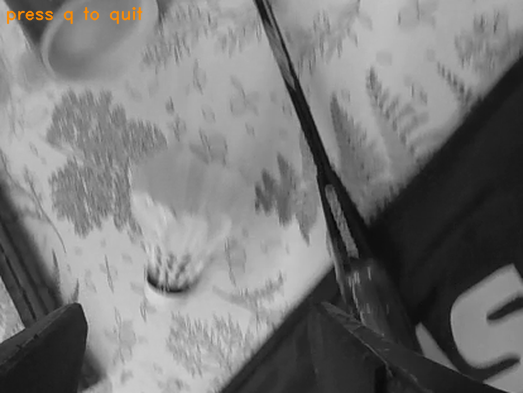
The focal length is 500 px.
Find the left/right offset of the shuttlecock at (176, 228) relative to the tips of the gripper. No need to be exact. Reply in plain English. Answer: The side-to-side move that centers the gripper on the shuttlecock at (176, 228) is 9 mm left.
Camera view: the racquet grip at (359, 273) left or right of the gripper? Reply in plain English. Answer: For alignment with the racquet grip at (359, 273), the direction of travel is right.
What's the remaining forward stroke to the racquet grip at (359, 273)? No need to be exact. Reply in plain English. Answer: Measured along the approach axis, the fingertips are short of the racquet grip at (359, 273) by 50 mm.
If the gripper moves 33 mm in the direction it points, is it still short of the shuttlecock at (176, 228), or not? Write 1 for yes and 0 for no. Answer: 1
